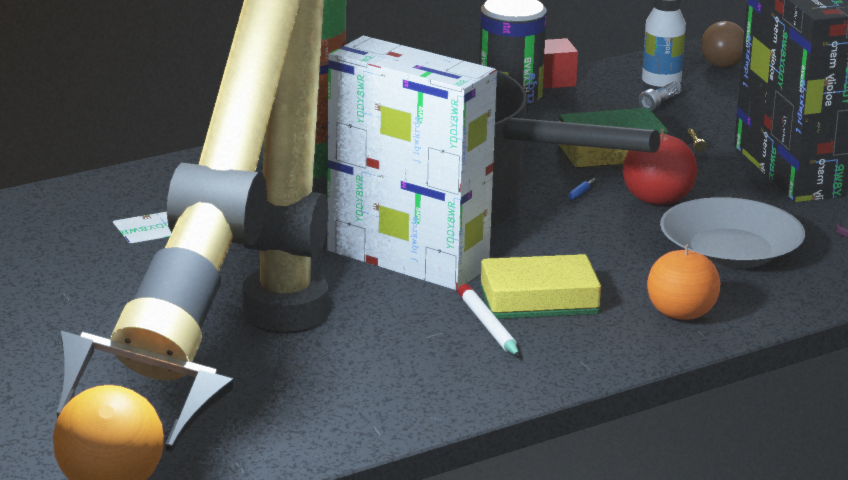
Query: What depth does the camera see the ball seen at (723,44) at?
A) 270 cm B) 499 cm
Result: A)
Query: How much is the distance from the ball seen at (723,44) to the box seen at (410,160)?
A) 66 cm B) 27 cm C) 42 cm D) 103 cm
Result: A)
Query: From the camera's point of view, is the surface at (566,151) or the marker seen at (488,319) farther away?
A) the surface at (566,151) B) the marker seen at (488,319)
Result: A)
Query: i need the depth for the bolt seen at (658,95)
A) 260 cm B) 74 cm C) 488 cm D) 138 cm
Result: A)
